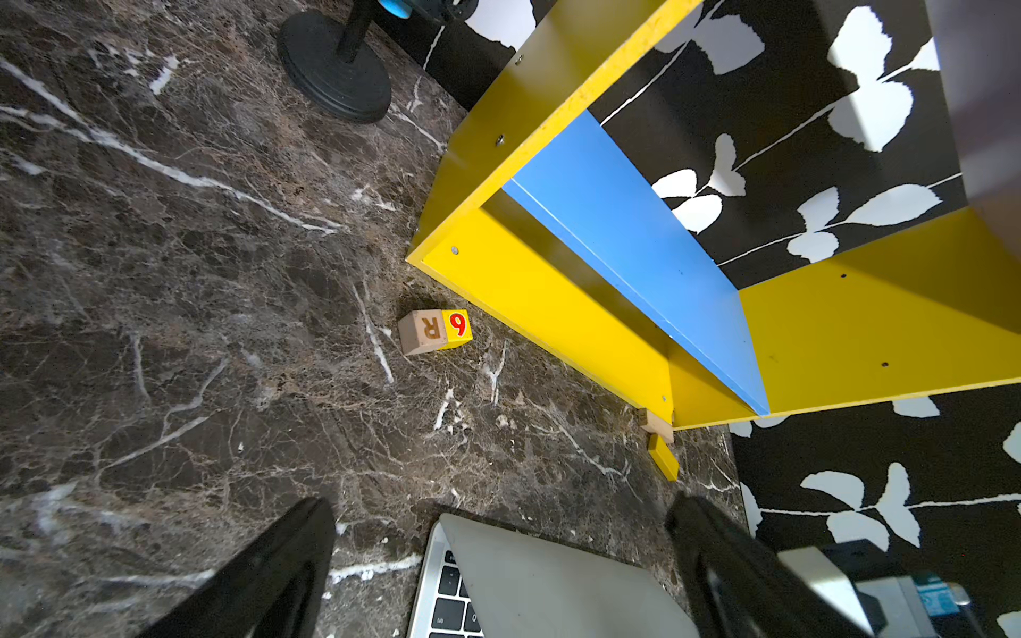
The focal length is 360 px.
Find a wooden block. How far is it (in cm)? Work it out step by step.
Pixel: (661, 453)
Endpoints: (649, 436), (677, 478)
Size in pixels = sqrt((677 - 649)^2 + (478 - 436)^2) = 50 px
Actual size ≈ 7.2 cm
Distance from the camera = focal length * actual size / size in pixels = 360 * 7.2 / 50 = 51.8 cm
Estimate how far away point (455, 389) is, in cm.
33.9
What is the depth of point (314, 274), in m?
0.29
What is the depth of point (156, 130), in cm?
24.6
